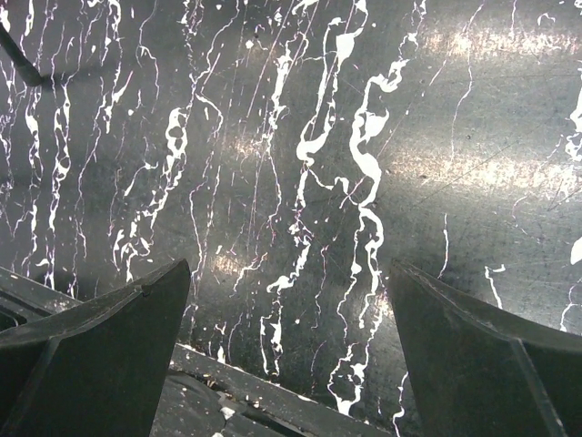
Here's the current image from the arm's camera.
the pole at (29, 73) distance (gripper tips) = 16.0 inches
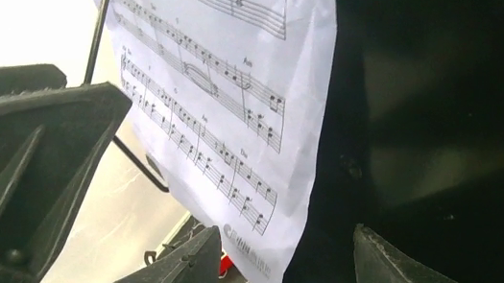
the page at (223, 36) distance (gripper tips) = 3.1 inches
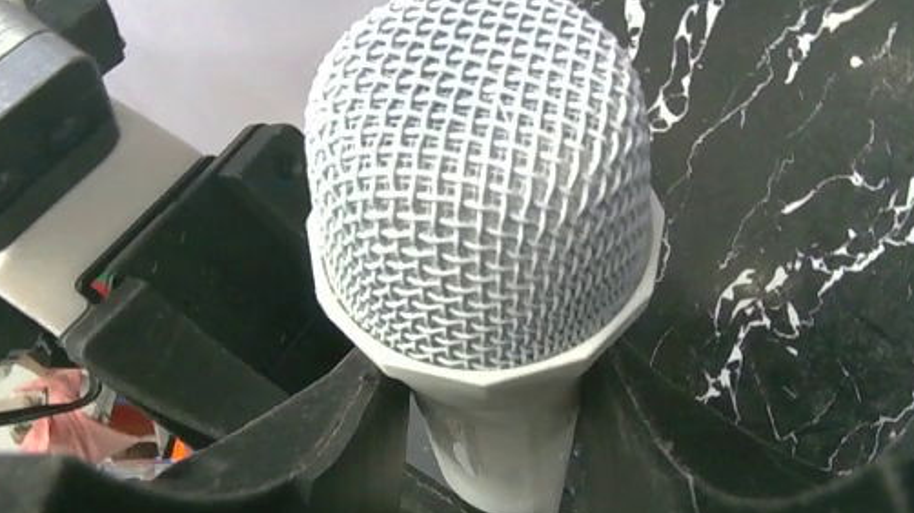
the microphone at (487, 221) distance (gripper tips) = 2.9 inches
